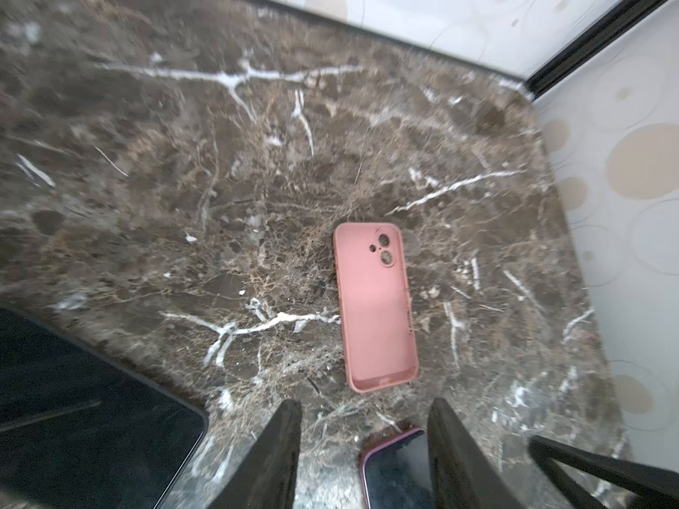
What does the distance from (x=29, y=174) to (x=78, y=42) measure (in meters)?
0.111

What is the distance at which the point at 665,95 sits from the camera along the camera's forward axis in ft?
1.239

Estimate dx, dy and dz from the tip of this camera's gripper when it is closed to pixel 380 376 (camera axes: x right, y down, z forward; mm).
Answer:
(34, 59, 177)

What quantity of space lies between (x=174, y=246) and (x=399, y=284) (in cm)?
20.7

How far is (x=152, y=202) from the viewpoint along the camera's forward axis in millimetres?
238

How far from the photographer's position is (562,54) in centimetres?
46.8

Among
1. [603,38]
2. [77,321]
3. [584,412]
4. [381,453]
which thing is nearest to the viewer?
[77,321]

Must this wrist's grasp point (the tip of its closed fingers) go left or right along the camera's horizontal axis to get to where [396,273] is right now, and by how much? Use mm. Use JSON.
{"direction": "right", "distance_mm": 55}

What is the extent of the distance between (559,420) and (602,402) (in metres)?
0.101

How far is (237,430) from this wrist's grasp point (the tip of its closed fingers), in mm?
170

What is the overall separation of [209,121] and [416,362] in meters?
0.293

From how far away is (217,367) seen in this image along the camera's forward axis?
22.8cm

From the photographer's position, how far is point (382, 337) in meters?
0.280

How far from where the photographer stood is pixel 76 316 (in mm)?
207

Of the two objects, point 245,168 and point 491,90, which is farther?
point 491,90

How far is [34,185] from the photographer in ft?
0.706

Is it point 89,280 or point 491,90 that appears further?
point 491,90

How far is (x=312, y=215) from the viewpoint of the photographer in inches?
11.16

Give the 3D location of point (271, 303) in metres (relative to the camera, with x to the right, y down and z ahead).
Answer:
(-0.057, 0.039, 0.252)

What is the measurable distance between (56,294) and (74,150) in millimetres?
99

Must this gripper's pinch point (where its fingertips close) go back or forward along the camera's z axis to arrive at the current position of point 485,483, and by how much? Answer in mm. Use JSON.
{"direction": "back", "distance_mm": 35}

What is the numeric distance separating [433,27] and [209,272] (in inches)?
17.44

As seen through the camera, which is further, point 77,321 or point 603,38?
point 603,38

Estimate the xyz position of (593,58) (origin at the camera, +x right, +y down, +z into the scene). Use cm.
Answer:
(43.5, -31.3, 45.2)

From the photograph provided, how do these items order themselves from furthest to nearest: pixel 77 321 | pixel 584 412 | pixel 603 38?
pixel 603 38
pixel 584 412
pixel 77 321

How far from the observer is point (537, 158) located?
0.449 meters

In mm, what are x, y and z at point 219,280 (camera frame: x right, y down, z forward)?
(-97, 20, 242)
